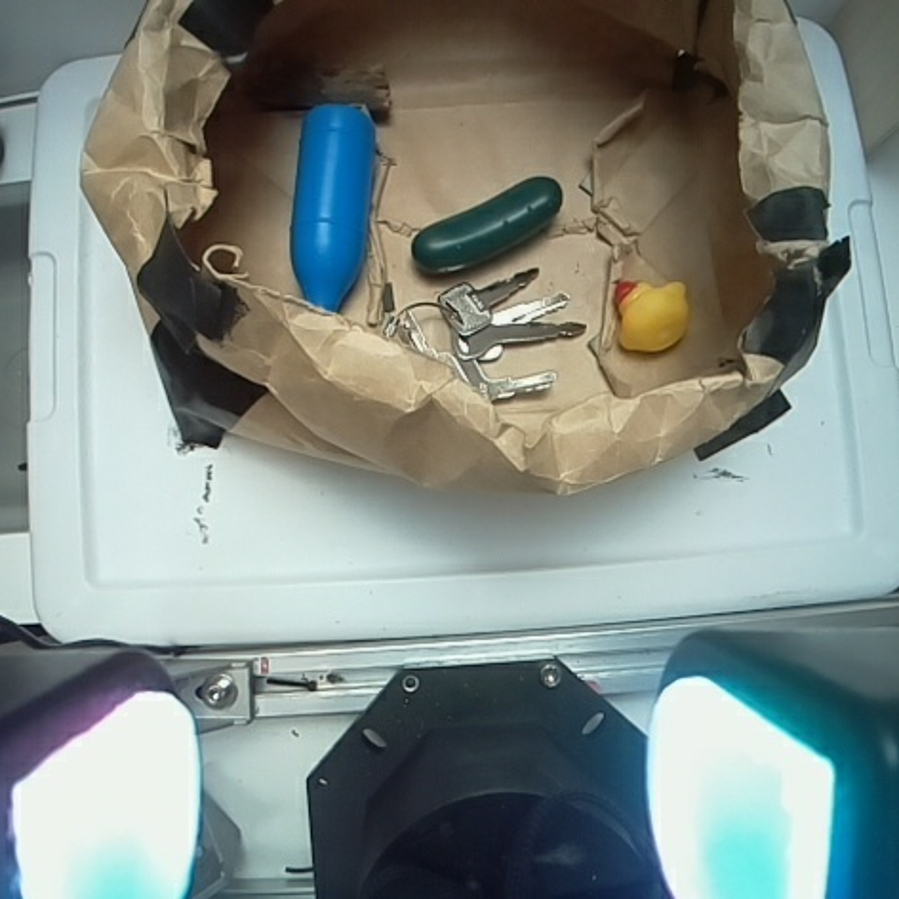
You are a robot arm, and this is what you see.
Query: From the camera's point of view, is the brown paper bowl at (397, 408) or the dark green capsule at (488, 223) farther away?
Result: The dark green capsule.
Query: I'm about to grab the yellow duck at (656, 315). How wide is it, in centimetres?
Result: Approx. 3.1 centimetres.
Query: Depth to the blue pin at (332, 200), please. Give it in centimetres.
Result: Approx. 27.7 centimetres.
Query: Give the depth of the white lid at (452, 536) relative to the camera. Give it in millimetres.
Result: Approx. 289 millimetres.
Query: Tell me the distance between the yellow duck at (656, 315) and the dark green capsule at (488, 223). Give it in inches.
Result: Approx. 3.4 inches.
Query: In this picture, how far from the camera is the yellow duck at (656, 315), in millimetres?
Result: Approx. 274 millimetres.
